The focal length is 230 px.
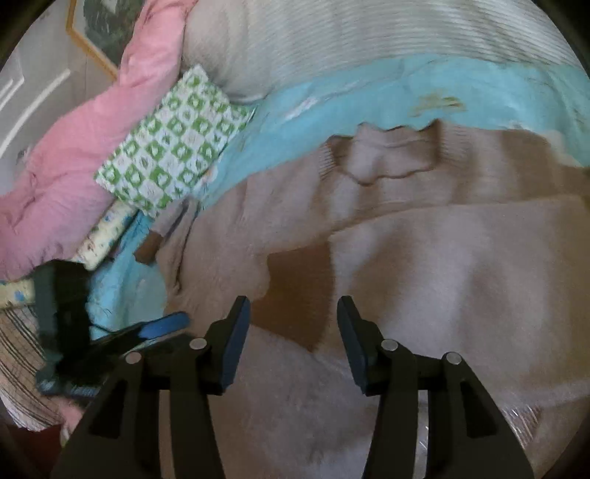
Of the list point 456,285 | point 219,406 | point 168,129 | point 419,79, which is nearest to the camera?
point 456,285

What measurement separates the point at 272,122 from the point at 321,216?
10.06 inches

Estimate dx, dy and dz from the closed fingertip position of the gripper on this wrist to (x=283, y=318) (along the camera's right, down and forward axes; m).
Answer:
(-0.009, 0.019, 0.049)

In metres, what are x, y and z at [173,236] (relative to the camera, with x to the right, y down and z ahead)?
(-0.222, -0.023, 0.390)

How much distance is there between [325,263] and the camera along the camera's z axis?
0.586ft

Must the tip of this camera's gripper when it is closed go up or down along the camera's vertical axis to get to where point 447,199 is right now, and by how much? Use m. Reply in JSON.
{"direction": "up", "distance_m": 0.074}

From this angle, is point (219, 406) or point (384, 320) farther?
point (219, 406)

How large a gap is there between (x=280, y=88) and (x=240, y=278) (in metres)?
0.435

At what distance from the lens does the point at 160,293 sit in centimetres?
32.3

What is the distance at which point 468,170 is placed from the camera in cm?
13.9

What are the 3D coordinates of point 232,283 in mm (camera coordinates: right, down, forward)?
(-61, 36, 230)

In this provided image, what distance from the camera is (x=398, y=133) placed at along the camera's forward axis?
0.196 metres

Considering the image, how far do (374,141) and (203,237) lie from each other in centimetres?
25.3

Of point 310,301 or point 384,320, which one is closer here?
point 384,320

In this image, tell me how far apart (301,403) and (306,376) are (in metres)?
0.020

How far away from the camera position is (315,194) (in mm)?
228

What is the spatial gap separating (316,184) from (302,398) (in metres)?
0.197

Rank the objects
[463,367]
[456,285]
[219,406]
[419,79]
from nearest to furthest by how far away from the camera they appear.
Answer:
[463,367], [456,285], [219,406], [419,79]

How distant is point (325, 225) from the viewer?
0.202 m

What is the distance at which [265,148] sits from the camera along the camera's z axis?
0.339 m

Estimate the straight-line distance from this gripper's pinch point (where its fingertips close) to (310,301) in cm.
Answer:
4.4

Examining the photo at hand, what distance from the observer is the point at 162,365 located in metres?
0.067

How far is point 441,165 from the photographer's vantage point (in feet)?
0.511

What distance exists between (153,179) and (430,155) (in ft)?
1.609

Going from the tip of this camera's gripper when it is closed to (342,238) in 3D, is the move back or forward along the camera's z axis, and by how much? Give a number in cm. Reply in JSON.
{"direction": "forward", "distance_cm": 4.8}

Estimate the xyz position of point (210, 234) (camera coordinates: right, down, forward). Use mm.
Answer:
(-115, -19, 306)

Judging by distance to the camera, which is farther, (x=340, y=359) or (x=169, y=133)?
(x=169, y=133)
